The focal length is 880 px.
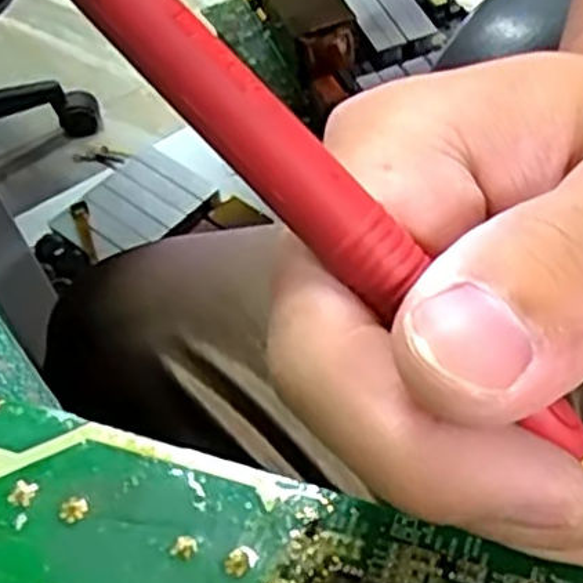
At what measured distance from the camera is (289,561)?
147 millimetres

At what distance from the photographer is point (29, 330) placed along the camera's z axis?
66.6 centimetres

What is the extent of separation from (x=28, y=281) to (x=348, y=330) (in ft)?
1.910

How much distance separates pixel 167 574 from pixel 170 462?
20 mm

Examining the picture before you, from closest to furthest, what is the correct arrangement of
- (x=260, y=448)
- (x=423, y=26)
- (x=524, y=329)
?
(x=524, y=329), (x=260, y=448), (x=423, y=26)

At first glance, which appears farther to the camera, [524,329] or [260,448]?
[260,448]

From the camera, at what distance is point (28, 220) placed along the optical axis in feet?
3.240

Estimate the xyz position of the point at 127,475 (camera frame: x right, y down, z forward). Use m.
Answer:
(-0.029, 0.033, 0.159)

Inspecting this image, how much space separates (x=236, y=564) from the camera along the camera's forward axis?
14.7 cm

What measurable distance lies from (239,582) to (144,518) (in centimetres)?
2.1

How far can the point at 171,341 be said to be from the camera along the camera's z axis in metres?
0.473

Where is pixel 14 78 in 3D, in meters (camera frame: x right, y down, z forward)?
(-0.375, -0.292, 1.270)

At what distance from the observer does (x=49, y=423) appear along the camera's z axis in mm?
169

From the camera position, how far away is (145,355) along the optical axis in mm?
478

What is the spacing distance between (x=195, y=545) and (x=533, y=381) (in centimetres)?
7.3

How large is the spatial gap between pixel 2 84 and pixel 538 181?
4.104 ft

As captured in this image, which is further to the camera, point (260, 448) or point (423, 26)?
point (423, 26)

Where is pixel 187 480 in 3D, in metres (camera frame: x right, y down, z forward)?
(-0.018, 0.033, 0.158)

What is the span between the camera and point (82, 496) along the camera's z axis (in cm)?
15.8

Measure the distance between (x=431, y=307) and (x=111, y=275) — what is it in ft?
1.382

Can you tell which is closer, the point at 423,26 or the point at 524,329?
the point at 524,329

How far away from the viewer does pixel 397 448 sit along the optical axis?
0.369ft

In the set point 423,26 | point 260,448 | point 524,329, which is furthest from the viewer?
point 423,26
